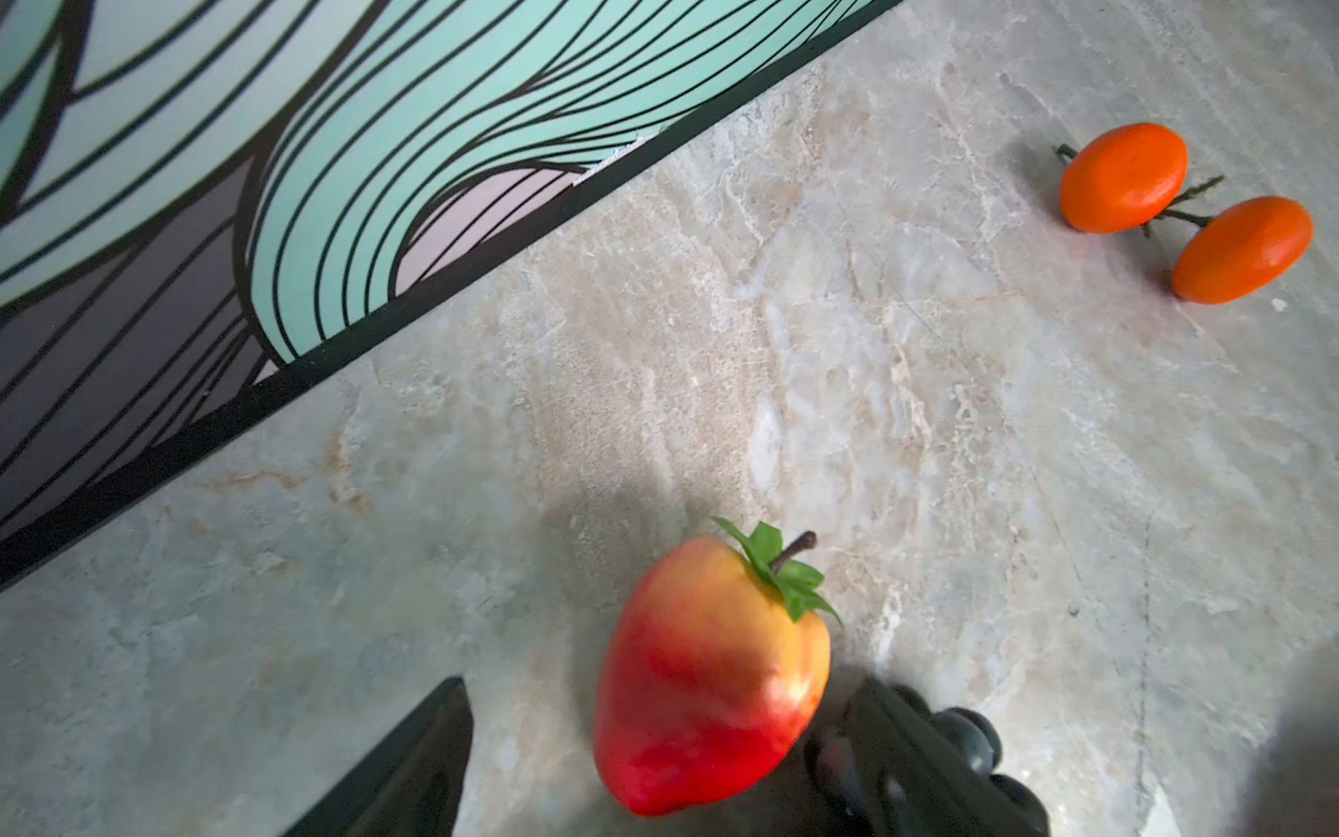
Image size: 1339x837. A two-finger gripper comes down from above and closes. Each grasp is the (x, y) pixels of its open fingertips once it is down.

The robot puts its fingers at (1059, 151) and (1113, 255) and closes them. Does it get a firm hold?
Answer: Yes

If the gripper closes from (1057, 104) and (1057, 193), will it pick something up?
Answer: No

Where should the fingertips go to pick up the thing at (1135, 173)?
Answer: [[1049, 135], [1134, 275]]

